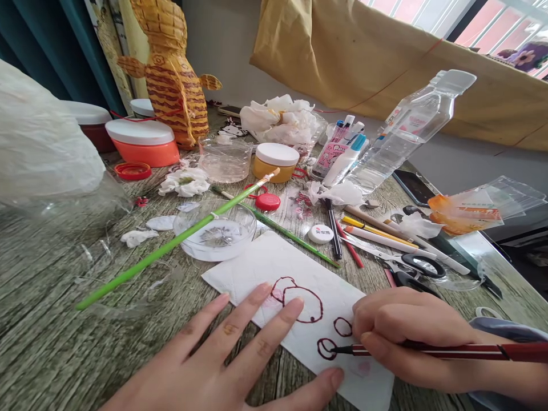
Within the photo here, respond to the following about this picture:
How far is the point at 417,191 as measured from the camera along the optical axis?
0.36 m

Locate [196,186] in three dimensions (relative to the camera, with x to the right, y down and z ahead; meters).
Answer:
(-0.090, -0.031, 0.230)

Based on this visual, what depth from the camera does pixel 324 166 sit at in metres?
0.30

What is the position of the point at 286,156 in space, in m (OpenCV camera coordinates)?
(0.019, -0.096, 0.264)

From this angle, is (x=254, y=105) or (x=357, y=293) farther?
(x=254, y=105)

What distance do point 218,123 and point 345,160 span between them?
320 millimetres

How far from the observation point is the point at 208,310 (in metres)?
0.14

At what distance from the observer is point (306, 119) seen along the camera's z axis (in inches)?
11.20

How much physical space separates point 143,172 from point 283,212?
190mm

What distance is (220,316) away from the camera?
146 millimetres

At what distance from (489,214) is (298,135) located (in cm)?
31.8

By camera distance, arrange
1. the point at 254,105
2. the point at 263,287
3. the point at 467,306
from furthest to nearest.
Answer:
the point at 254,105 > the point at 467,306 > the point at 263,287

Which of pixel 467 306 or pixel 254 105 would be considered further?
pixel 254 105

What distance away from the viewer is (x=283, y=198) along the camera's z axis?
26.3 cm

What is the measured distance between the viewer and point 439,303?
109 millimetres

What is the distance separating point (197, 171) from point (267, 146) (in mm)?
108

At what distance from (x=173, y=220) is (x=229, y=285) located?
10.5cm

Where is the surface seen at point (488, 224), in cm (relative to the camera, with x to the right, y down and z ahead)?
(31.5, 3.6, 23.1)

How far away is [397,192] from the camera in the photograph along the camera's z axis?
350 millimetres

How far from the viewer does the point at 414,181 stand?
39.5cm

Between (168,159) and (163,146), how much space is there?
0.02 m

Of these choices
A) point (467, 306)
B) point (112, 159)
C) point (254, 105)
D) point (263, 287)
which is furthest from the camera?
point (254, 105)

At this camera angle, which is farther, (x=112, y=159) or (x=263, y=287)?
(x=112, y=159)
